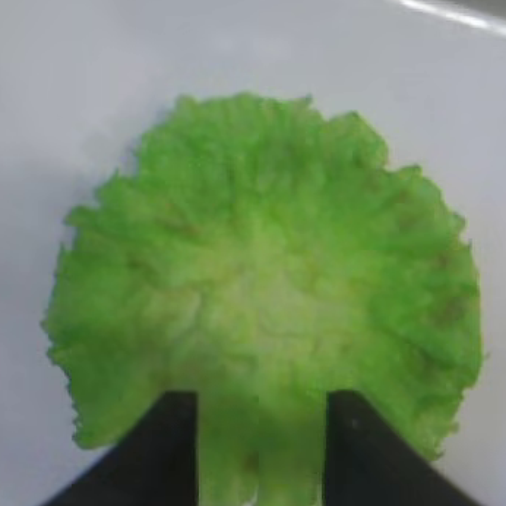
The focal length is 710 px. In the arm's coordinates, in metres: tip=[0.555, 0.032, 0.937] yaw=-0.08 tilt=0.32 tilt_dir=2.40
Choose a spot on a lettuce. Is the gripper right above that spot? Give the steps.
Lettuce: at (261, 272)
Where the gripper would land: (330, 342)
Offset right in the picture: about -0.020 m
Offset up in the picture: about 0.018 m
Picture right, in the arm's axes = (cos(yaw), sin(yaw)) = (cos(-0.08), sin(-0.08)) = (0.997, -0.080)
Picture up, in the arm's axes = (-sin(yaw), cos(yaw)) = (0.080, 0.997)
Move = offset right * picture right + offset up * picture up = -0.020 * (0.997, -0.080) + 0.018 * (0.080, 0.997) = (-0.018, 0.020) m
Target = tip + move = (0.555, 0.032) + (-0.018, 0.020) = (0.537, 0.052) m
Distance to move = sqrt((-0.018)^2 + 0.020^2) = 0.027 m
Lined up (within 0.02 m)? 0.027 >= 0.02, so no
